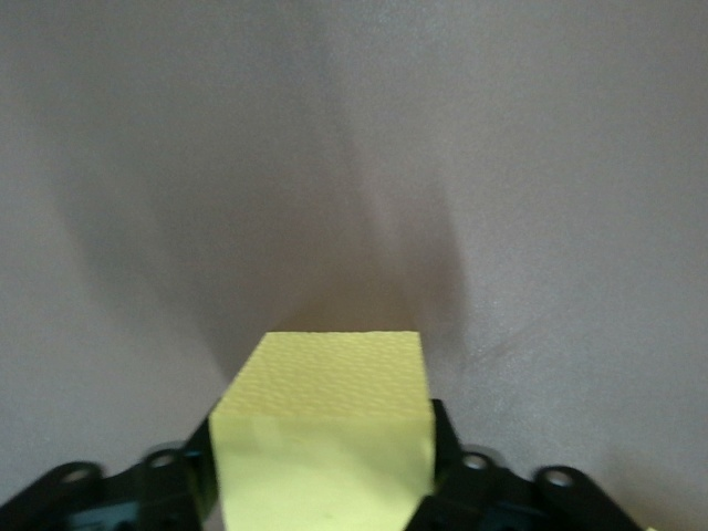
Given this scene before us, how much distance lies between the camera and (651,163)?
147 millimetres

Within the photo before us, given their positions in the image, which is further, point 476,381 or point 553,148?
point 476,381

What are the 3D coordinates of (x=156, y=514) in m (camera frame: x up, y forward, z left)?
(-0.049, 0.085, 0.040)

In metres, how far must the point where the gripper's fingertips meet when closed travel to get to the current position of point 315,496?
0.049

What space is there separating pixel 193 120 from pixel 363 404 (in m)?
0.116

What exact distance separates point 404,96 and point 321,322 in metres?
0.089

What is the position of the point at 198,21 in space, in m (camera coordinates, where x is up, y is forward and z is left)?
(0.086, 0.147, 0.055)

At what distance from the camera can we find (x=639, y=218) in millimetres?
151

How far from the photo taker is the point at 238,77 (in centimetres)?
15.0

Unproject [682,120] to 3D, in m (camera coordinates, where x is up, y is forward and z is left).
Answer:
(0.051, 0.143, -0.109)

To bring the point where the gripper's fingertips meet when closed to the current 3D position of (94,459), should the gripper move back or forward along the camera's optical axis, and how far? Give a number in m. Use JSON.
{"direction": "forward", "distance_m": 0.029}

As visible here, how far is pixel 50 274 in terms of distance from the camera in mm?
173

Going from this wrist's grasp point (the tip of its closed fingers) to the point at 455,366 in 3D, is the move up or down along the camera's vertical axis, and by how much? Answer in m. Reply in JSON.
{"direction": "up", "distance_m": 0.024}

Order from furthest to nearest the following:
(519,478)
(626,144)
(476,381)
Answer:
(476,381) → (626,144) → (519,478)

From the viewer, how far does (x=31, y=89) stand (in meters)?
0.156

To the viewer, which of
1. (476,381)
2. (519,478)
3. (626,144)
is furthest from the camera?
(476,381)

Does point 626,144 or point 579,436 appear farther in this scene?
point 579,436

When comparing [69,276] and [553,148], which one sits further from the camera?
[69,276]

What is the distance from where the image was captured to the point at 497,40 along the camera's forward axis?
5.57 inches

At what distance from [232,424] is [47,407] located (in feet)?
0.428

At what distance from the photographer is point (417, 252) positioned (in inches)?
6.31

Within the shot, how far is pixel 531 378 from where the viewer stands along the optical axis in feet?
0.553

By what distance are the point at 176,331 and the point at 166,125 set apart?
0.080 metres

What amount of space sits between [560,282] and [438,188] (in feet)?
0.189

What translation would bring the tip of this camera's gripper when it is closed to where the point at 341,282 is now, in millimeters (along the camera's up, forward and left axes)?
(57, 1, -4)

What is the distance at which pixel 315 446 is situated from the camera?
0.112 m

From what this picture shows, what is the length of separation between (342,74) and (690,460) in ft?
0.664
